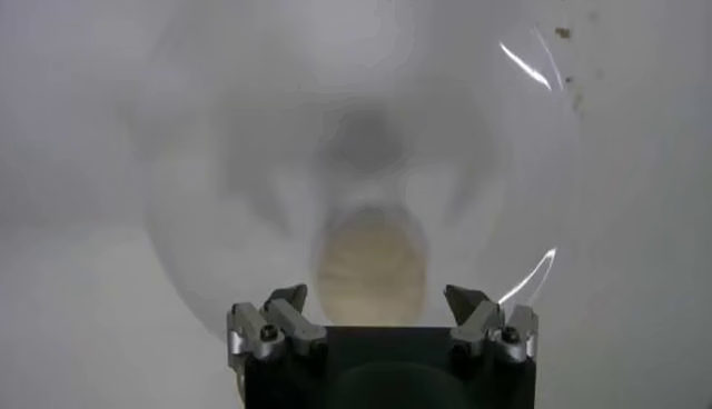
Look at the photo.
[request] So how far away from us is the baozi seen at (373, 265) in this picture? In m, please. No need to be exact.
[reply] Around 0.27 metres
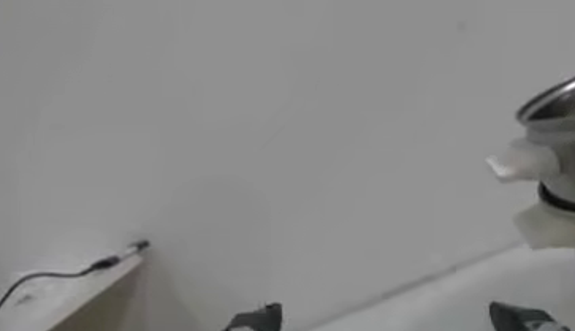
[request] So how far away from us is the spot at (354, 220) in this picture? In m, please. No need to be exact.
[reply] Around 0.75 metres
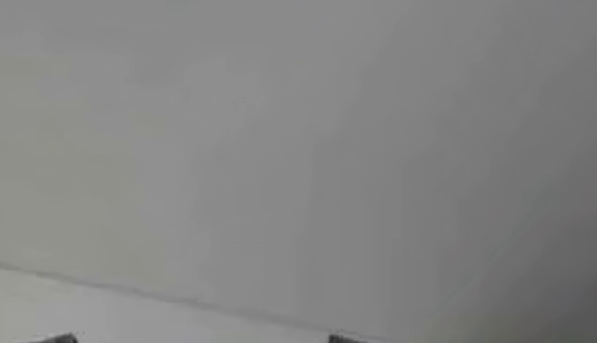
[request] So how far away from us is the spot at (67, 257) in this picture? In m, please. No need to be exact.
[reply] Around 0.63 metres
